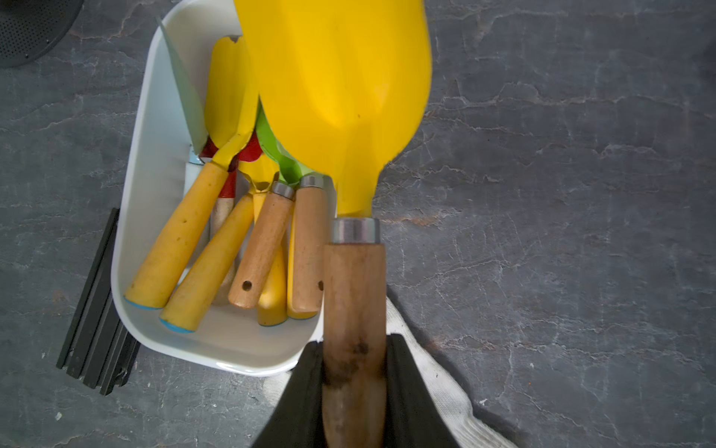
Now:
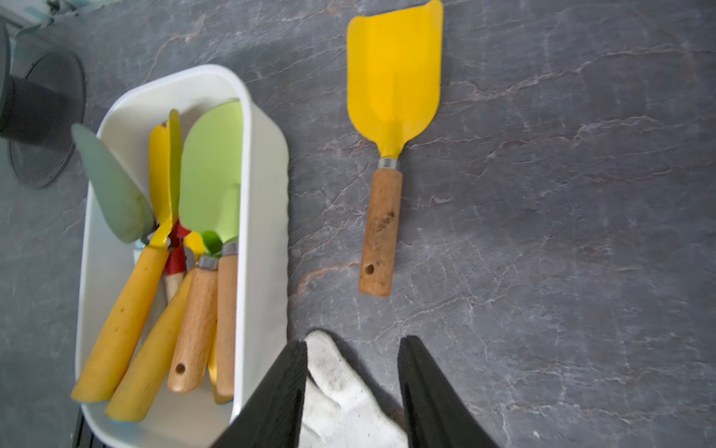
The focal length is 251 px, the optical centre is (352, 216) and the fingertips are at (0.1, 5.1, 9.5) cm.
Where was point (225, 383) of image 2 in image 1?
[306, 301]
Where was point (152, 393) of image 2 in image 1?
[206, 306]
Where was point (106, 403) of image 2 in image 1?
[160, 310]
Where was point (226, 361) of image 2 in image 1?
[307, 281]
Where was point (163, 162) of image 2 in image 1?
[225, 80]
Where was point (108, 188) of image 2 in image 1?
[184, 87]
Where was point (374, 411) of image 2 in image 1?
[412, 342]
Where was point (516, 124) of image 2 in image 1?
[562, 131]
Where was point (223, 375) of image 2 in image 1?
[303, 294]
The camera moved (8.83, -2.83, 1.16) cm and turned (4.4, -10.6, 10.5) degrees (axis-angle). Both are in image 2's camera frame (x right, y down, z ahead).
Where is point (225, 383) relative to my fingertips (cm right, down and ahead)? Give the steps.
Same point in image 1: (306, 301)
Lens distortion: small
Corrected for the turn = (306, 301) rotated by (-4.4, 10.6, -10.5) degrees = (370, 325)
Parallax in x = 370 − 225 = 145 px
Pixels from centre = 370 − 352 = 18 px
Depth = (focal length × move right − pixels from centre × move ahead) ÷ parallax = (251 × 8.83 − 18 × 1.16) ÷ 145 = (2216.33 − 20.88) ÷ 145 = 2195.45 ÷ 145 = 15.1 cm
Right of the camera ≈ -7.6 cm
Down from the camera ≈ 9.3 cm
From the fingertips = (right, down, depth) − fingertips = (-7.6, 9.3, 15.1) − (0.1, 5.1, 9.5) = (-7.7, 4.2, 5.6) cm
Would the fingertips close on that exact spot? no
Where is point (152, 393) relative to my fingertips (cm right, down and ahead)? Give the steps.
Same point in image 1: (206, 306)
Lens distortion: small
Corrected for the turn = (206, 306) rotated by (-4.4, 10.6, -10.5) degrees = (278, 340)
Parallax in x = 278 − 152 = 126 px
Pixels from centre = 278 − 352 = -74 px
Depth = (focal length × move right − pixels from centre × move ahead) ÷ parallax = (251 × 8.83 − (-74) × 1.16) ÷ 126 = (2216.33 − (-85.84)) ÷ 126 = 2302.17 ÷ 126 = 18.3 cm
Right of the camera ≈ -14.6 cm
Down from the camera ≈ 12.1 cm
From the fingertips = (right, down, depth) − fingertips = (-14.6, 12.1, 18.3) − (0.1, 5.1, 9.5) = (-14.7, 7.0, 8.8) cm
Would the fingertips close on that exact spot? no
